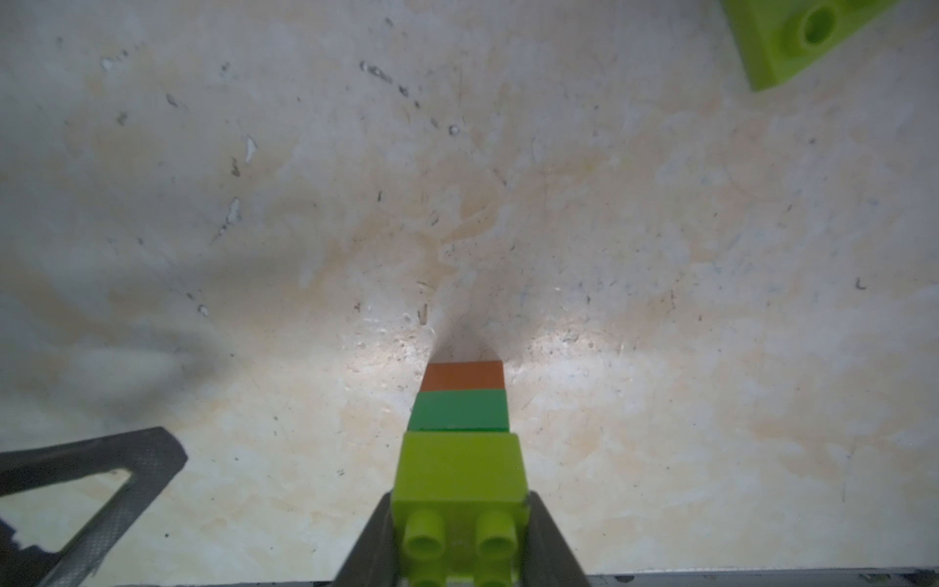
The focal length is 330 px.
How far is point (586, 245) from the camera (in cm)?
11.7
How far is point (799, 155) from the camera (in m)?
0.103
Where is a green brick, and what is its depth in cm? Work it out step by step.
Location: (461, 510)
Edges: (391, 509), (529, 509)
Size in the image = 529 − 391 = 138 px
True size ≈ 2.9 cm
Depth = focal length × true size / size in the image = 330 × 2.9 / 138 = 6.9 cm
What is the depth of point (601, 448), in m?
0.146
